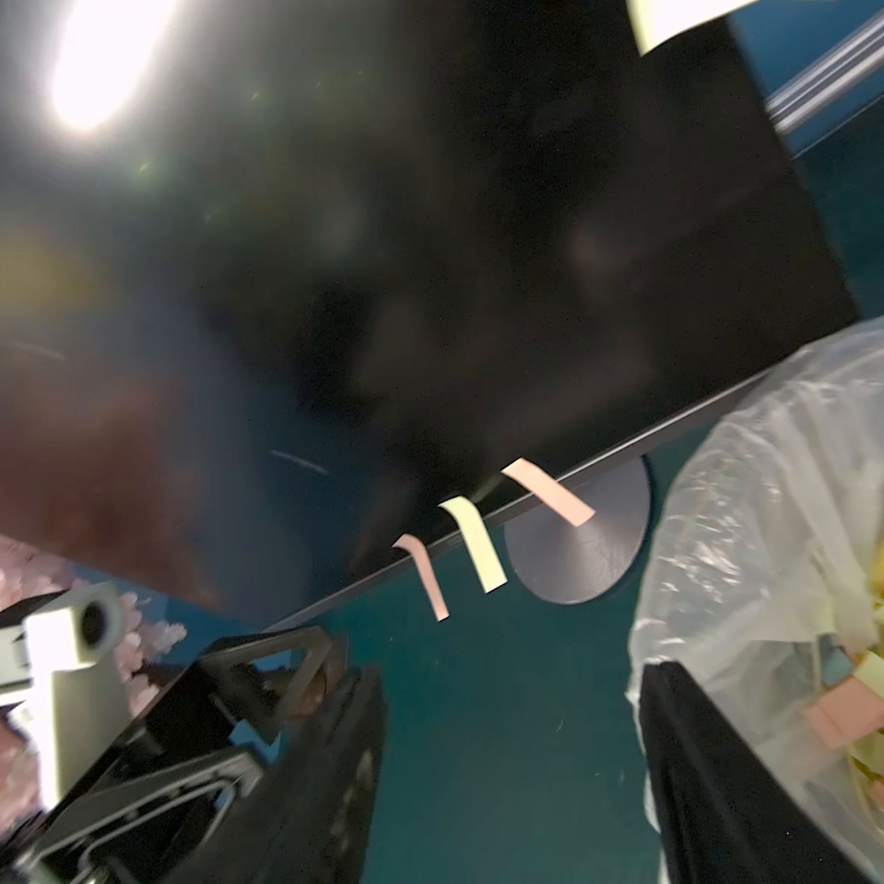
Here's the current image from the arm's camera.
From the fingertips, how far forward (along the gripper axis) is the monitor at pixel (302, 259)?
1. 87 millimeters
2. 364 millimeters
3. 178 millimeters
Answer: 3
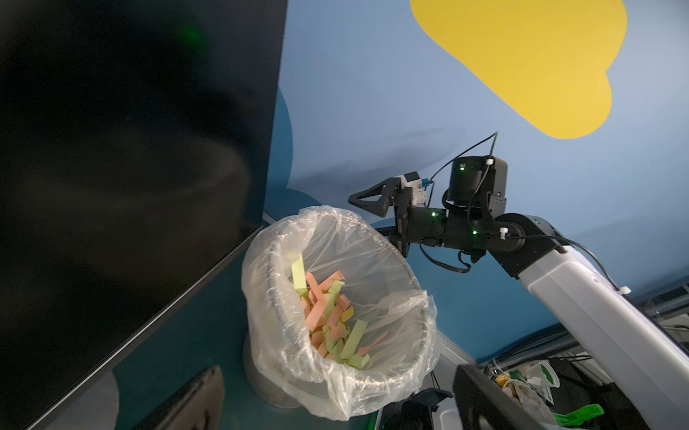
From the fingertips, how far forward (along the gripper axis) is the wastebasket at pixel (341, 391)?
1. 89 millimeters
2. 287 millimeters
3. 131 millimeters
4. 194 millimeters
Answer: 1
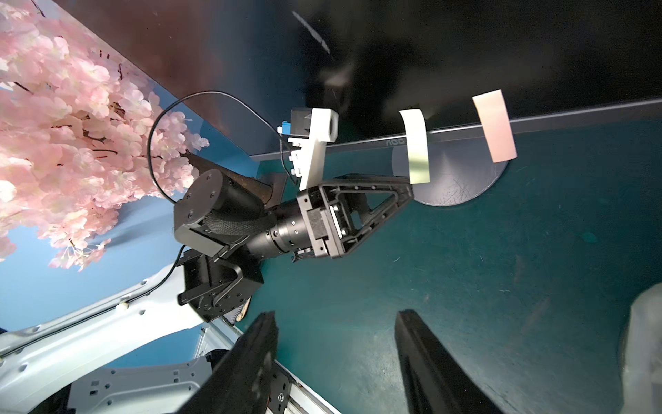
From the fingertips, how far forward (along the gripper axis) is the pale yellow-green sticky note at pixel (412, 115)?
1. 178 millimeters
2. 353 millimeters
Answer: 1
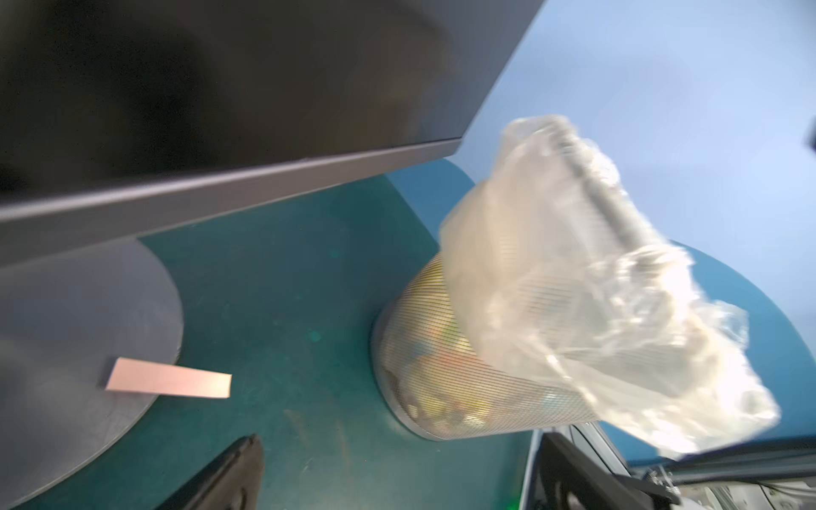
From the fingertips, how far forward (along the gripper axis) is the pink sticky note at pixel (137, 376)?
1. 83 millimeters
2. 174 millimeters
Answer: 1
